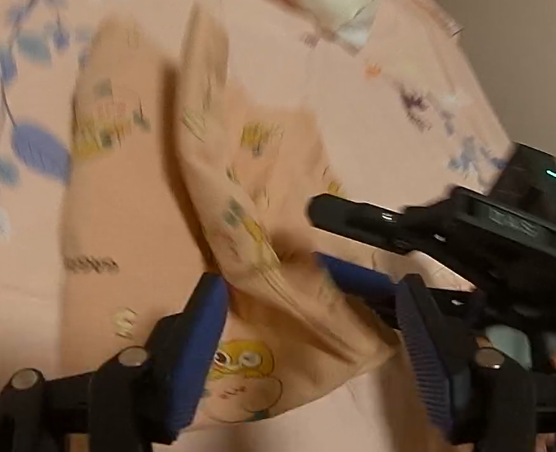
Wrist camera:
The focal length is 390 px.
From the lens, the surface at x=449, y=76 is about 67.3 cm away.
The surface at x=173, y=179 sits 20.0 cm from the camera.
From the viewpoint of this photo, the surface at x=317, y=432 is 18.3 cm away.
